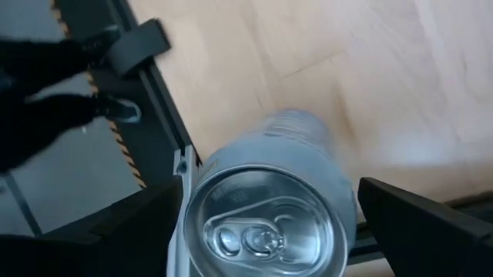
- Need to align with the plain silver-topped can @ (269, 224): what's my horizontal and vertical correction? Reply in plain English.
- The offset is 2 millimeters to the left and 9 millimeters down.
